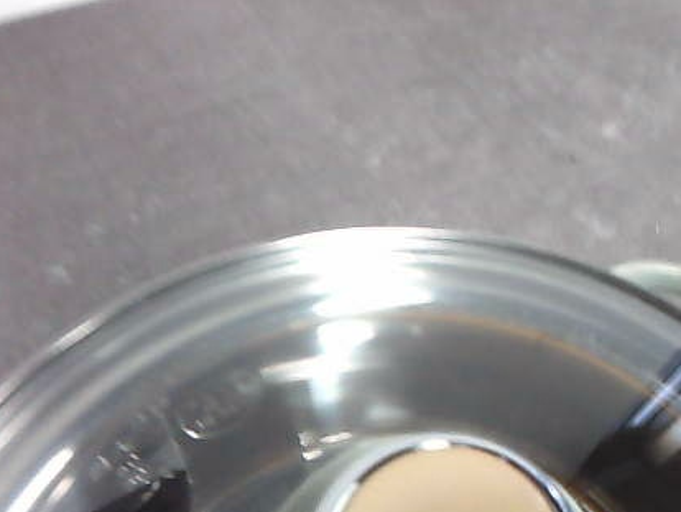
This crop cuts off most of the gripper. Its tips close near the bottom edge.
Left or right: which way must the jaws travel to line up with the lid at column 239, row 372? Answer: left
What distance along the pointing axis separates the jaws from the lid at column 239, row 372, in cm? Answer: 8.5
